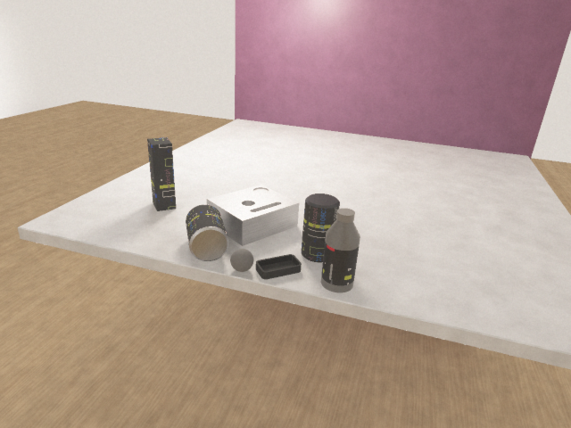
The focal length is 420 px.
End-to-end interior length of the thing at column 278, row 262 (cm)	7.2
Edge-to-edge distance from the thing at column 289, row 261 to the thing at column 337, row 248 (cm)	4.3
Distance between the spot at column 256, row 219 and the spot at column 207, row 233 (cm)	12.6
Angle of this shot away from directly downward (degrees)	65
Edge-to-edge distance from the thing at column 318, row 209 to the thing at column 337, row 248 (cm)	3.9
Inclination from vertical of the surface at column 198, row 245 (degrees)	0
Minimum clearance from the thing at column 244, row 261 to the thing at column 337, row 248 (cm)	12.6
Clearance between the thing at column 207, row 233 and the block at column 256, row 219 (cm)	0.6
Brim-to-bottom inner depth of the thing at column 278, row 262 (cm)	1.2
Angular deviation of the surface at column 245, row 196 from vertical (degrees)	88
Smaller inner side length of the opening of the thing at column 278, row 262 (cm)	3.7
